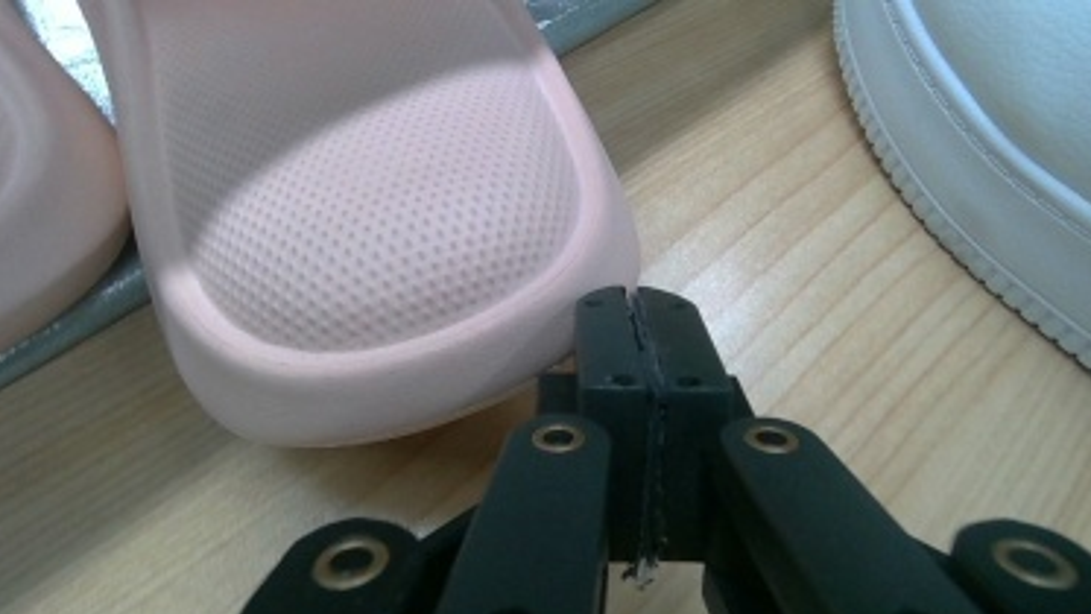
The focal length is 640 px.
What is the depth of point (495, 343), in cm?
8.8
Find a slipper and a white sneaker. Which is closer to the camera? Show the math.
Slipper: pixel (384, 217), depth ≈ 9.9 cm
White sneaker: pixel (1033, 100), depth ≈ 13.6 cm
Comparison: 9.9 < 13.6
Closer to the camera: slipper
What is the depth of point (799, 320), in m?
0.151
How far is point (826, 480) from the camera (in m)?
0.067
